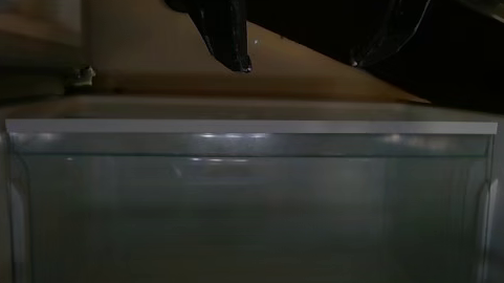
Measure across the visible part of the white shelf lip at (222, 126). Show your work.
Real span ≈ 43.5 cm
Edges: (6, 126), (497, 127)
Apparent span = √((497 − 6)² + (127 − 126)²) = 491 px
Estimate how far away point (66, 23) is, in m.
0.505
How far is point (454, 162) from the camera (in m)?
0.416
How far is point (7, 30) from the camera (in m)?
0.336
